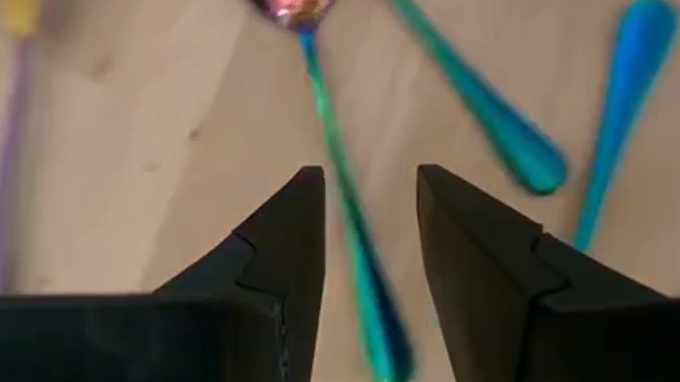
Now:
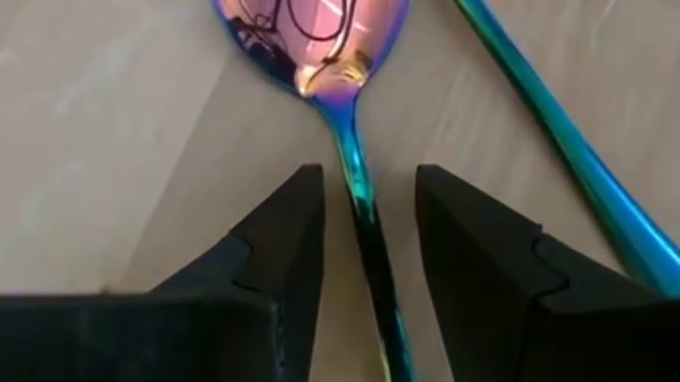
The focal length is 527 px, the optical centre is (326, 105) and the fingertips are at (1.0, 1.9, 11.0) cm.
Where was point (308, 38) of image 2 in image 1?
out of view
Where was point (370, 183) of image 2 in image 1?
[326, 77]
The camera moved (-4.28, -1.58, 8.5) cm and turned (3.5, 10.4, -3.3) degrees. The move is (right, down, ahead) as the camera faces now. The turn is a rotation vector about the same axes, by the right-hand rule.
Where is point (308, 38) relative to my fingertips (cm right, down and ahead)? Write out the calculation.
In image 1: out of view, so can't triangulate
Depth by eye: about 10.1 cm
Right of the camera = (x - centre x) * depth / focal length = (308 - 326) * 10.1 / 527 = -0.3 cm
Down from the camera = (y - centre y) * depth / focal length = (38 - 105) * 10.1 / 527 = -1.3 cm
From the fingertips = (right, down, depth) - fingertips = (-0.3, -1.3, 10.1) - (1.0, 1.9, 11.0) = (-1.3, -3.2, -0.9) cm
Between the fingers? no
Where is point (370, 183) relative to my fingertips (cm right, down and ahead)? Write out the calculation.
In image 1: (326, 77)
Lens distortion: small
With the camera's turn undone = (326, 77) rotated by (-3.5, -10.4, 3.3) degrees = (230, 106)
Shift in x = 230 - 370 = -140 px
Pixels from centre = 230 - 326 = -96 px
Depth = (focal length * move right - pixels from centre * move ahead) / shift = (527 * (-4.28) - (-96) * 8.5) / (-140) = (-2255.56 - (-816)) / (-140) = -1439.56 / (-140) = 10.3 cm
Right of the camera = (x - centre x) * depth / focal length = (370 - 326) * 10.3 / 527 = 0.9 cm
Down from the camera = (y - centre y) * depth / focal length = (183 - 105) * 10.3 / 527 = 1.5 cm
From the fingertips = (right, down, depth) - fingertips = (0.9, 1.5, 10.3) - (1.0, 1.9, 11.0) = (-0.1, -0.4, -0.7) cm
Between the fingers? yes
